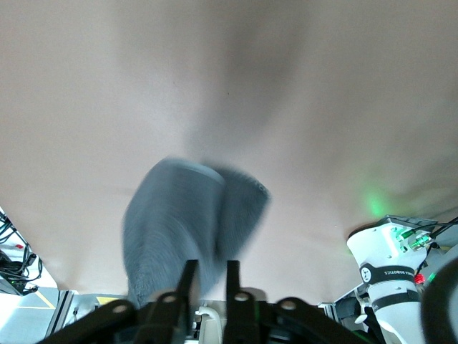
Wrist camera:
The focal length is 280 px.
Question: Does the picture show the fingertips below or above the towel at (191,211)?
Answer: In the picture, the fingertips are below the towel at (191,211).

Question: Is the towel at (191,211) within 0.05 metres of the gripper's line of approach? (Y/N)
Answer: Y

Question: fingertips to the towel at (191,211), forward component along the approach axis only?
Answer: Around 6.9 centimetres to go.

